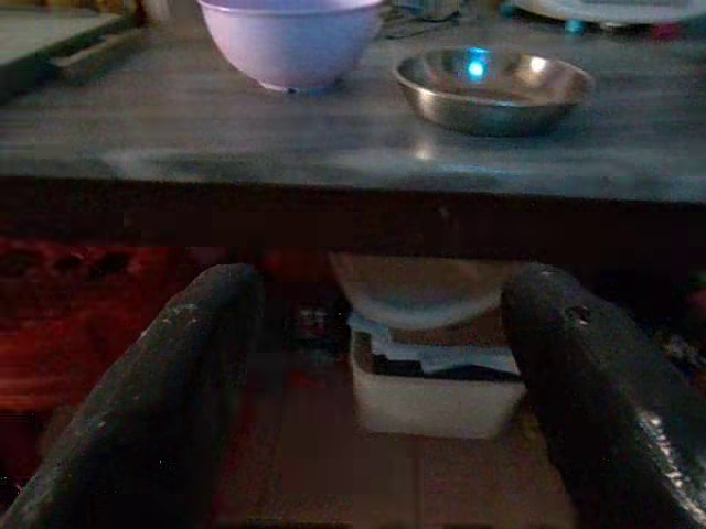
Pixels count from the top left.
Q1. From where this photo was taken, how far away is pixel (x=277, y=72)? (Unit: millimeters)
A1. Close to 335mm.

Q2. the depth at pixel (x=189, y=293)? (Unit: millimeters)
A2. It's about 80mm away.

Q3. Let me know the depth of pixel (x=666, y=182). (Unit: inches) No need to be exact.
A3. Around 11in.

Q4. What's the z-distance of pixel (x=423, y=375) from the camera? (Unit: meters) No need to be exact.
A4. Close to 0.74m.

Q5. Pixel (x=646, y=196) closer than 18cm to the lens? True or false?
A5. False

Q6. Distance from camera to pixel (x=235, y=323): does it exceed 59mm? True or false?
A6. True

